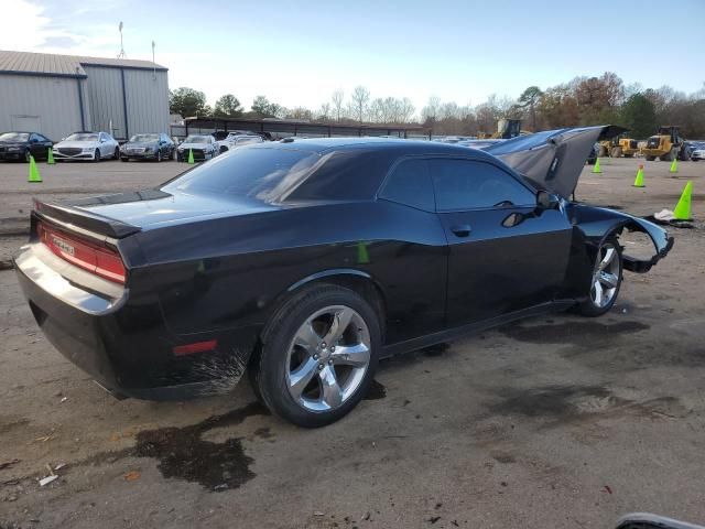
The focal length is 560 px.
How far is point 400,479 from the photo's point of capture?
8.73 feet

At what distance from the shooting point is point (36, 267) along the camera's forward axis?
10.2ft

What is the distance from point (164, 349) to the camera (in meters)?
2.55

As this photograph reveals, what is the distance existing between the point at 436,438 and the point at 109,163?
965 inches

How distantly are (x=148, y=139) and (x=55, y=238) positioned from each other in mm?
25734

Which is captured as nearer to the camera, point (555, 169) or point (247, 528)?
point (247, 528)

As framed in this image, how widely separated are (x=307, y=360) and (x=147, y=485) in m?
0.97

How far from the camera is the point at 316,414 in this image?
3.06m

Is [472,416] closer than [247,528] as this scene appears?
No

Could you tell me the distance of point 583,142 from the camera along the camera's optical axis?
17.9 ft

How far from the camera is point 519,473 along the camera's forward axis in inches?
108

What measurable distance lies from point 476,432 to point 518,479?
0.45m

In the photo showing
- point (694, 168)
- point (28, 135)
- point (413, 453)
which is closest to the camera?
point (413, 453)

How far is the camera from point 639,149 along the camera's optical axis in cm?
4194

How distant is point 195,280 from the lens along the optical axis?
2539 mm

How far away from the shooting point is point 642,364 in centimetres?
411

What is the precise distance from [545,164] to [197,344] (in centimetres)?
403

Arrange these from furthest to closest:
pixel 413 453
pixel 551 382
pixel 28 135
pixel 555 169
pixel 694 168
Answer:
1. pixel 694 168
2. pixel 28 135
3. pixel 555 169
4. pixel 551 382
5. pixel 413 453

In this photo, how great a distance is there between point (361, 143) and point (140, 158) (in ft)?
80.9

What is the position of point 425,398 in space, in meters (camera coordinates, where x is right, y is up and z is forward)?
(0.46, -0.84, 3.50)

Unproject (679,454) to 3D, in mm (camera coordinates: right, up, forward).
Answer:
(1707, -993, 2930)

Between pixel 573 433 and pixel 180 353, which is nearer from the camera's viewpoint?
pixel 180 353

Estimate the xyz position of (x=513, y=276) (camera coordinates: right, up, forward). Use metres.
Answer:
(1.16, -0.08, 4.03)
